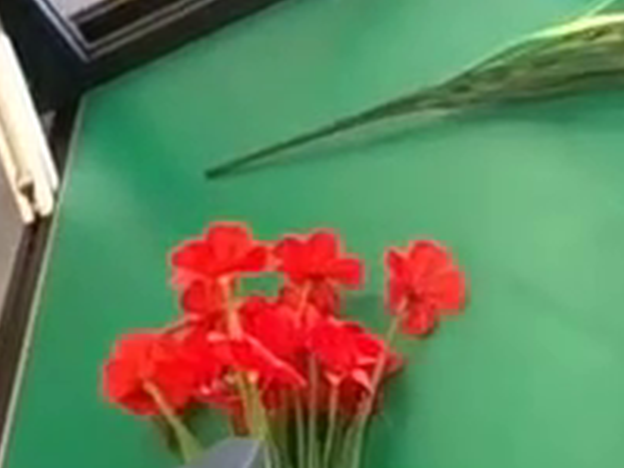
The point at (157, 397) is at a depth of 15.7 inches.
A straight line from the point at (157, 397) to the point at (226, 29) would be 12.1 inches long.
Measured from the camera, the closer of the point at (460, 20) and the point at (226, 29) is the point at (460, 20).
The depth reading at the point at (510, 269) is 15.0 inches.
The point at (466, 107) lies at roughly 18.3 inches from the camera.
